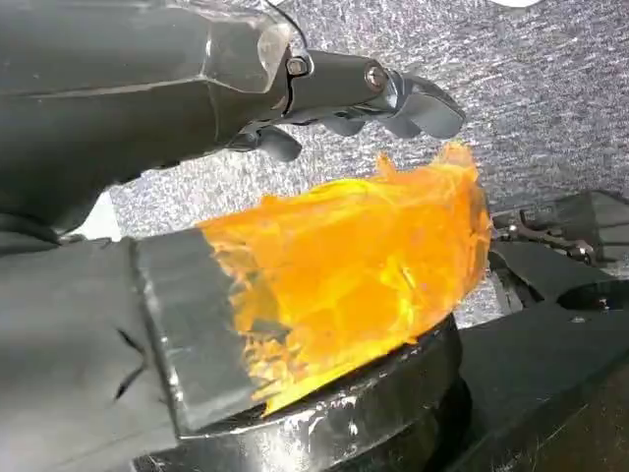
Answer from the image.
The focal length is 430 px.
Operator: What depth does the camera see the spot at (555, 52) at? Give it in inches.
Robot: 18.2
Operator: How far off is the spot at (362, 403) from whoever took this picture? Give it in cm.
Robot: 9.2
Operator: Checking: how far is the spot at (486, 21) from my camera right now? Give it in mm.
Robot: 501
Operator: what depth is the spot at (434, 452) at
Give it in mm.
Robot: 107
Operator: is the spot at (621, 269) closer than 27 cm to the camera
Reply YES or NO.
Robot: NO
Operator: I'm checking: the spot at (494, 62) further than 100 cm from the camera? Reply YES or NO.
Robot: NO
